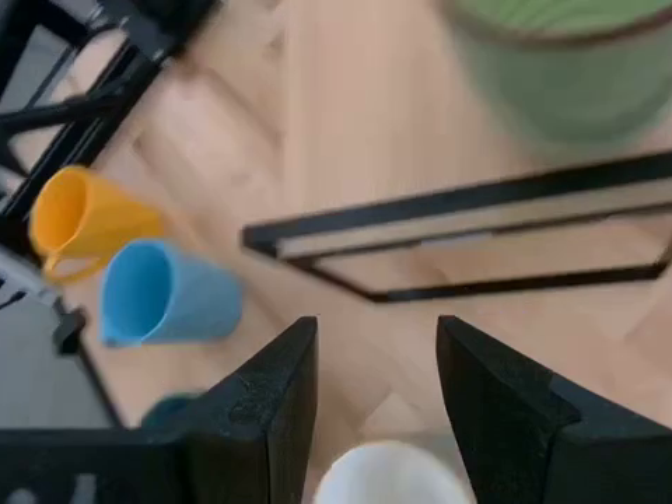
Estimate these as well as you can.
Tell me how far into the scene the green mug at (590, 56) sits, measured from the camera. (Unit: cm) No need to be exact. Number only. 11
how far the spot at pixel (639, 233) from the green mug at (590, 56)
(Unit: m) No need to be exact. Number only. 0.25
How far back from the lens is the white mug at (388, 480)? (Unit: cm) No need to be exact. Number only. 23
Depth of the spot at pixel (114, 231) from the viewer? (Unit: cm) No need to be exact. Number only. 46
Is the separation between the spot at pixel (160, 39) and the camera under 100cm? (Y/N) Y
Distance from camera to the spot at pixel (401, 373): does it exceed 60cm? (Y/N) N
